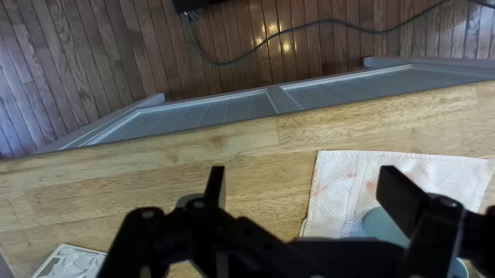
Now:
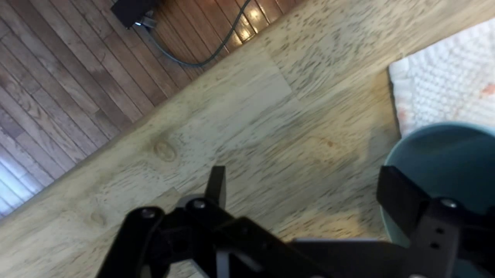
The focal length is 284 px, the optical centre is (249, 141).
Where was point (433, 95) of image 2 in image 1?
[329, 168]
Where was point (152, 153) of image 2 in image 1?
[211, 142]
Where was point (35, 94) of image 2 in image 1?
[72, 23]
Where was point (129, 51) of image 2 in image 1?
[167, 27]
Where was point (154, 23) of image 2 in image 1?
[197, 18]
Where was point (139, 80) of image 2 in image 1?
[164, 53]
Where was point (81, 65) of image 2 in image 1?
[123, 18]
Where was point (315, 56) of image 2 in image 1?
[292, 135]
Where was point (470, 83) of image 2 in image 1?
[344, 170]
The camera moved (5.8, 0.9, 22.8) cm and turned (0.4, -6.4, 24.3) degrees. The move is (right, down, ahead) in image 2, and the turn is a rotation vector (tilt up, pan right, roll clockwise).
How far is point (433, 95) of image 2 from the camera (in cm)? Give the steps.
Match in image 1: (329, 168)
Lens distortion: small
Corrected for the turn = (329, 168) rotated by (-0.4, 6.4, -24.3) degrees = (368, 127)
Disparity in x = 368 − 433 = -65 px
Pixels from centre = 368 − 249 = 119 px
Depth = (focal length × move right − pixels from centre × move ahead) ÷ disparity = (284 × 5.8 − 119 × 22.8) ÷ (-65) = (1647.2 − 2713.2) ÷ (-65) = -1066 ÷ (-65) = 16.4 cm
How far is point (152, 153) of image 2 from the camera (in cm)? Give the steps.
Match in image 1: (211, 142)
Lens distortion: small
Corrected for the turn = (211, 142) rotated by (-0.4, 6.4, -24.3) degrees = (246, 153)
Disparity in x = 246 − 152 = 94 px
Pixels from centre = 246 − 249 = -3 px
Depth = (focal length × move right − pixels from centre × move ahead) ÷ disparity = (284 × 5.8 − (-3) × 22.8) ÷ 94 = (1647.2 − (-68.4)) ÷ 94 = 1715.6 ÷ 94 = 18.3 cm
